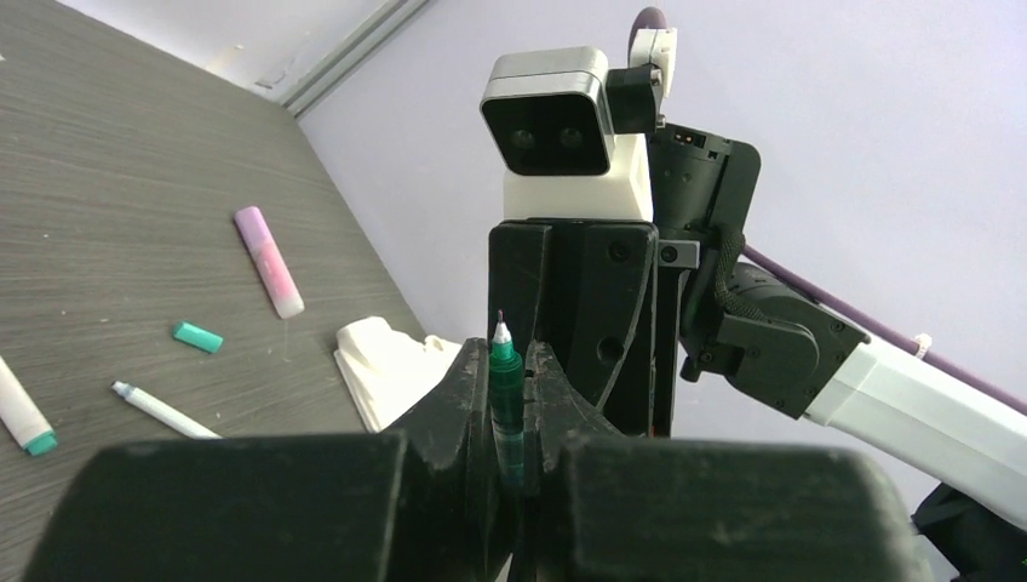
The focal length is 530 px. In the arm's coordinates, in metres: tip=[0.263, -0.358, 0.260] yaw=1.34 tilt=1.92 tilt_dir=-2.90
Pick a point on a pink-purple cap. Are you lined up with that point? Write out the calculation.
Pink-purple cap: at (254, 230)
Spot straight below the gripper: below the picture
Gap right in the picture ~ -0.127 m
Gap up in the picture ~ 0.345 m
Picture right, in the arm's axes = (cos(yaw), sin(yaw)) = (cos(1.34), sin(1.34)) = (0.229, 0.973)
Picture up, in the arm's axes = (-sin(yaw), cos(yaw)) = (-0.973, 0.229)
Move = gap right * picture right + gap up * picture up = -0.127 * (0.229, 0.973) + 0.345 * (-0.973, 0.229) = (-0.365, -0.045) m
Goal = tip + move = (0.263, -0.358) + (-0.365, -0.045) = (-0.102, -0.403) m
Length of the move = sqrt((-0.365)**2 + (-0.045)**2) = 0.368 m
Lined up (within 0.02 m)? 0.368 >= 0.02, so no
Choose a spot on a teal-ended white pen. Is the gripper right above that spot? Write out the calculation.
Teal-ended white pen: at (130, 393)
Spot straight below the gripper: below the picture
Gap right in the picture ~ -0.072 m
Gap up in the picture ~ 0.135 m
Picture right, in the arm's axes = (cos(yaw), sin(yaw)) = (cos(1.34), sin(1.34)) = (0.229, 0.973)
Picture up, in the arm's axes = (-sin(yaw), cos(yaw)) = (-0.973, 0.229)
Move = gap right * picture right + gap up * picture up = -0.072 * (0.229, 0.973) + 0.135 * (-0.973, 0.229) = (-0.148, -0.039) m
Goal = tip + move = (0.263, -0.358) + (-0.148, -0.039) = (0.115, -0.397) m
Length of the move = sqrt((-0.148)**2 + (-0.039)**2) = 0.153 m
Lined up (within 0.02 m)? 0.153 >= 0.02, so no
